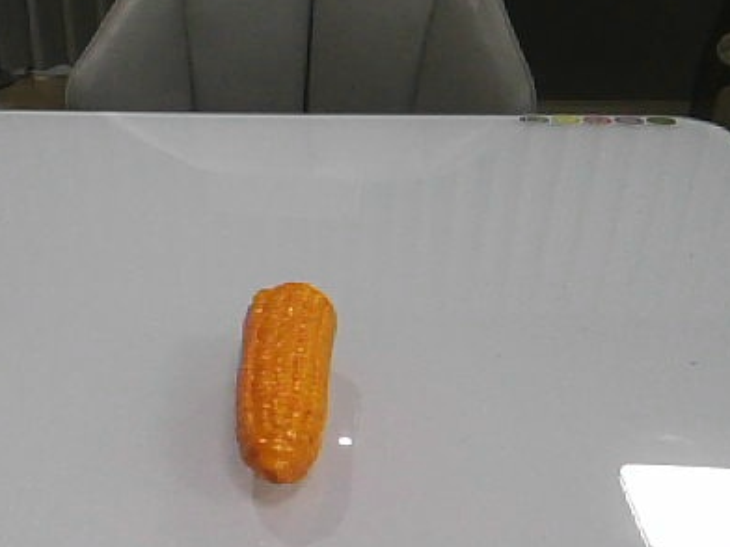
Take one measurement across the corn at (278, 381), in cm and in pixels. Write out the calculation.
True span ≈ 3.9 cm
Edge pixels: (239, 378), (328, 387)
Apparent span = √((328 − 239)² + (387 − 378)²) = 89 px
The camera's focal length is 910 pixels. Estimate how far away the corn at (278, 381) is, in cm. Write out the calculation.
Depth = focal length × true span ÷ apparent span = 910 × 3.9 ÷ 89 = 39.9 cm
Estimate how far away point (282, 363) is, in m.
0.403
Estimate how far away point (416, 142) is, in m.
0.798
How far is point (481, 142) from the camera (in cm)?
79.7
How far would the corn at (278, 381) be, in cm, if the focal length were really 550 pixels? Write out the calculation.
Depth = focal length × true span ÷ apparent span = 550 × 3.9 ÷ 89 = 24.1 cm
